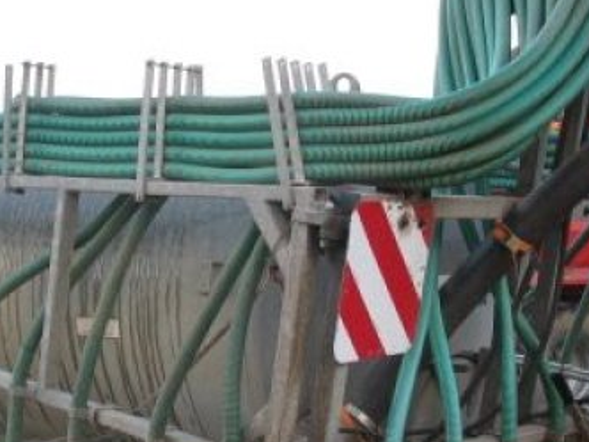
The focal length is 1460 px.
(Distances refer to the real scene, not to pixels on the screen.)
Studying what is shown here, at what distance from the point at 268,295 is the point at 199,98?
0.60 m

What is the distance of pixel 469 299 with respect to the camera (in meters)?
4.21

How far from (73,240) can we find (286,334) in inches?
37.4

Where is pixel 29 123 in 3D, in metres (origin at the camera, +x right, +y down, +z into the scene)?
(-0.82, -0.30, 4.47)

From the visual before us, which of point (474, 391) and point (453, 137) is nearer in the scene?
point (453, 137)

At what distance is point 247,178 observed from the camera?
384cm

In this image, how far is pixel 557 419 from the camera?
4.58 meters

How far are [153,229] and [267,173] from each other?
2.77ft

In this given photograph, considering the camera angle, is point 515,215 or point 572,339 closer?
point 515,215

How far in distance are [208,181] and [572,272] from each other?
4.24 metres

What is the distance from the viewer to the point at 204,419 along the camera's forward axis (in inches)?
172

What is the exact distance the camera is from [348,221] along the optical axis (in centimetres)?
363

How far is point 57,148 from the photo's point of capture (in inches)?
173

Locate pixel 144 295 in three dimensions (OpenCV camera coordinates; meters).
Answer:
(-0.46, 0.23, 4.50)

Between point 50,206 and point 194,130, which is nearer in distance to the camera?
point 194,130

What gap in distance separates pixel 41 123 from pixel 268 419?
49.7 inches

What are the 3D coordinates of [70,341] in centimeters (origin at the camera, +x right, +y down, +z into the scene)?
(-71, 38, 459)

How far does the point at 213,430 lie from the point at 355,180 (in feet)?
3.46

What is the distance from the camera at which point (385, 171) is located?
12.1ft

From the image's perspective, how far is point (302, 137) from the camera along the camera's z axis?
149 inches

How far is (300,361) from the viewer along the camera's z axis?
369 cm
